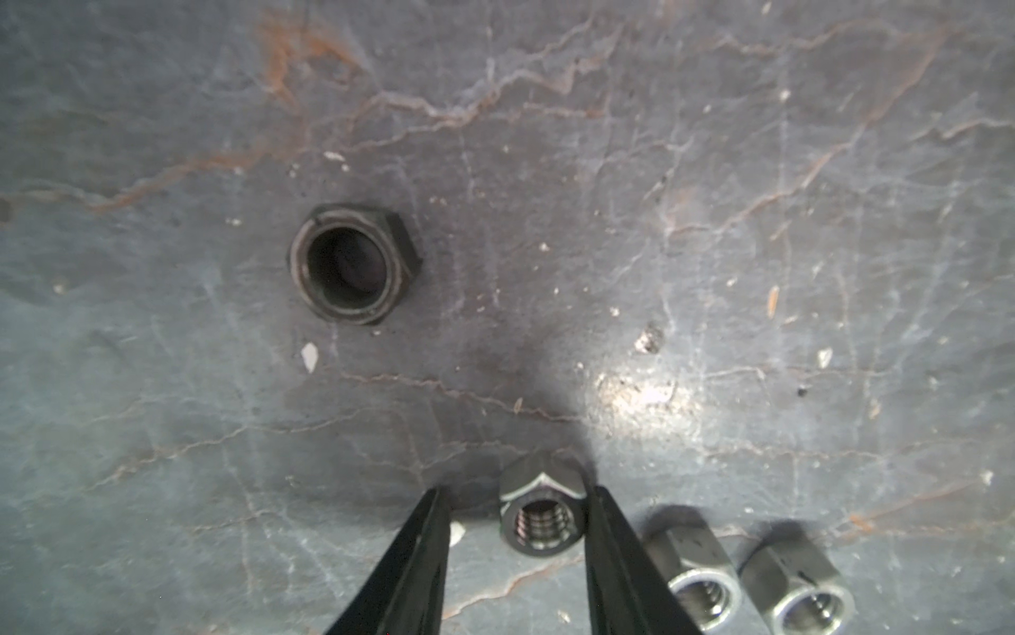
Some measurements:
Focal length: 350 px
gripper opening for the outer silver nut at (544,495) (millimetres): 22
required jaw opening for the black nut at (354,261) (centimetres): 2
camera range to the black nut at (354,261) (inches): 3
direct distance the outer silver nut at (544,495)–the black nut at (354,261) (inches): 3
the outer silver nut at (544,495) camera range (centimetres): 9
